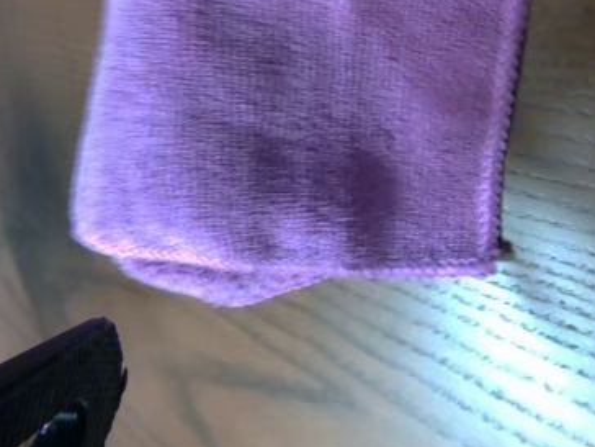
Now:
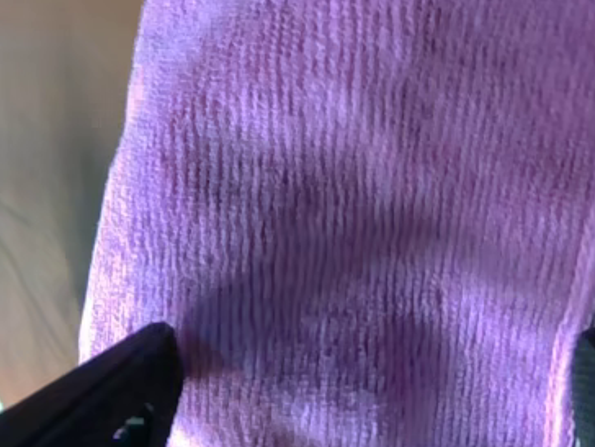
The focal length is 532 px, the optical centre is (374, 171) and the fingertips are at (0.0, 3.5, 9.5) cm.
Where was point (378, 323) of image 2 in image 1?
[344, 157]
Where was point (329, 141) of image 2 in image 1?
[305, 7]
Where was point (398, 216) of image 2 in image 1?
[357, 71]
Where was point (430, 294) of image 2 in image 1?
[385, 137]
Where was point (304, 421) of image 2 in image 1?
[289, 230]
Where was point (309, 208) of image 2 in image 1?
[290, 62]
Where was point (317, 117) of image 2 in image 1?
out of view
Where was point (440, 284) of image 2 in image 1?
[392, 129]
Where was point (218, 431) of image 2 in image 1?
[221, 238]
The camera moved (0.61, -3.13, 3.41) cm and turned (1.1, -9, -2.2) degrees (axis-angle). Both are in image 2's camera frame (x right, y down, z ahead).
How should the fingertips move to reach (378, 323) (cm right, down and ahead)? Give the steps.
Same point in image 1: (344, 157)
Lens distortion: small
With the camera's turn undone = (344, 157) rotated by (-1.1, 9, 2.2) degrees = (428, 168)
Shift in y = 168 − 323 = -155 px
Pixels from centre = 168 − 171 = -3 px
Depth = (focal length × move down − pixels from centre × move ahead) ÷ shift = (532 × (-3.13) − (-3) × 3.41) ÷ (-155) = (-1665.16 − (-10.23)) ÷ (-155) = -1654.93 ÷ (-155) = 10.7 cm
Right of the camera = (x − centre x) × depth ÷ focal length = (378 − 374) × 10.7 ÷ 532 = 0.1 cm
Down from the camera = (y − centre y) × depth ÷ focal length = (323 − 171) × 10.7 ÷ 532 = 3.1 cm
Offset = (right, down, depth) − fingertips = (0.1, 3.1, 10.7) − (0.0, 3.5, 9.5) = (0.1, -0.4, 1.2) cm
If I closed now, would that point be between the fingertips? maybe
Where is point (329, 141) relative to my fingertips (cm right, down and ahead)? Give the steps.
Same point in image 1: (305, 7)
Lens distortion: small
With the camera's turn undone = (305, 7) rotated by (-1.1, 9, 2.2) degrees = (395, 18)
Shift in y = 18 − 141 = -123 px
Pixels from centre = 18 − 171 = -153 px
Depth = (focal length × move down − pixels from centre × move ahead) ÷ shift = (532 × (-3.13) − (-153) × 3.41) ÷ (-123) = (-1665.16 − (-521.73)) ÷ (-123) = -1143.43 ÷ (-123) = 9.3 cm
Right of the camera = (x − centre x) × depth ÷ focal length = (329 − 374) × 9.3 ÷ 532 = -0.8 cm
Down from the camera = (y − centre y) × depth ÷ focal length = (141 − 171) × 9.3 ÷ 532 = -0.5 cm
Offset = (right, down, depth) − fingertips = (-0.8, -0.5, 9.3) − (0.0, 3.5, 9.5) = (-0.8, -4.0, -0.2) cm
If I closed now, would that point be between the fingertips? no
